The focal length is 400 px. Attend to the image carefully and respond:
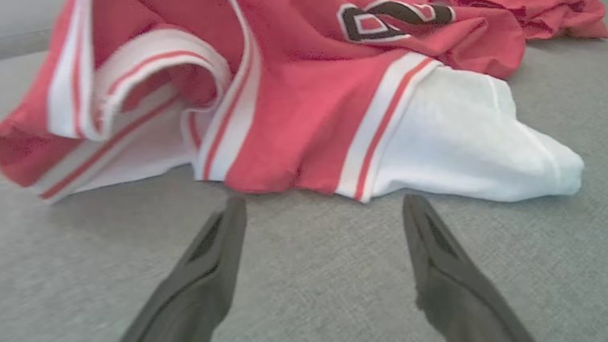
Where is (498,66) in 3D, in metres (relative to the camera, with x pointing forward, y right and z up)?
(0.292, 0.147, 0.079)

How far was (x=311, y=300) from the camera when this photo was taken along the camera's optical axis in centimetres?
15.4

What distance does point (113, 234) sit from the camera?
0.169m

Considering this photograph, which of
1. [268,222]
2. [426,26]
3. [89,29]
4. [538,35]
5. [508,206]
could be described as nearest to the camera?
[89,29]

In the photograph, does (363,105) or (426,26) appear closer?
(363,105)

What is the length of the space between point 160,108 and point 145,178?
0.036m

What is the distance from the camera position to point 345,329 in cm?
14.6

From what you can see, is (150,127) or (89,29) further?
(150,127)

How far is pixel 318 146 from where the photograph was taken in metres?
0.190

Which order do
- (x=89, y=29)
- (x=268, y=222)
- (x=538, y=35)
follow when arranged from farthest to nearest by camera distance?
(x=538, y=35) > (x=268, y=222) > (x=89, y=29)

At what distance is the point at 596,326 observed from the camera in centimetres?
15.9

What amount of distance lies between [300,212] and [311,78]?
2.66 inches

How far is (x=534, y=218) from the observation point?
0.650 ft

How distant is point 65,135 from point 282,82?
98 mm

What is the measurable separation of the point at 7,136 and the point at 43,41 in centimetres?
41.0

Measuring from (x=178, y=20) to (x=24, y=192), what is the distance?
106mm

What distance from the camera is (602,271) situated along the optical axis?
180mm

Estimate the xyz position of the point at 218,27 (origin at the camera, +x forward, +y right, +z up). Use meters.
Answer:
(0.183, -0.039, 0.066)

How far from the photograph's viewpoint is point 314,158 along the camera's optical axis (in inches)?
7.58

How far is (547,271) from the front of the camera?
17.6cm

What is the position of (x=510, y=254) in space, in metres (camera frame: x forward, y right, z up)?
(0.180, 0.097, -0.039)

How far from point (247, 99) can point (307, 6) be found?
5.5 centimetres

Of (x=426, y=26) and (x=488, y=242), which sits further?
(x=426, y=26)
